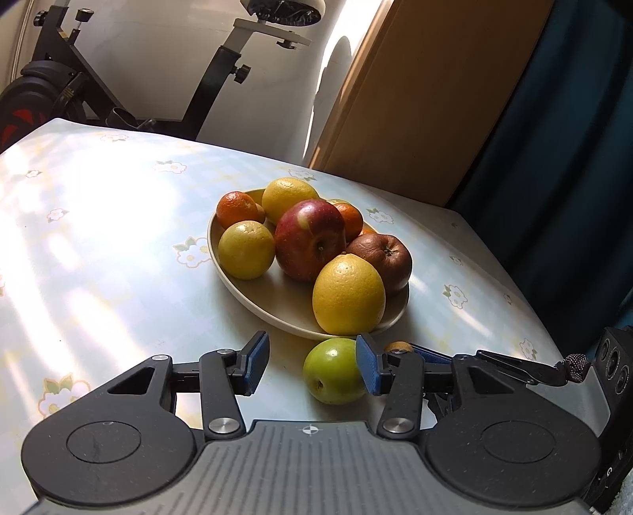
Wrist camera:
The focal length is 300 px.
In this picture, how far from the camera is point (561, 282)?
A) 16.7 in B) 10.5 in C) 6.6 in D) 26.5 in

A

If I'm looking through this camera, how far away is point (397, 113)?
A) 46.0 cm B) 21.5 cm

A

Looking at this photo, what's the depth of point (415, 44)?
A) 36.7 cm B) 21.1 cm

A

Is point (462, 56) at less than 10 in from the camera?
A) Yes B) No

B

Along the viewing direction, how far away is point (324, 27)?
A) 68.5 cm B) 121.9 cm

A

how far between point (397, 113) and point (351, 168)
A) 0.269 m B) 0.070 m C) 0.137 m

C

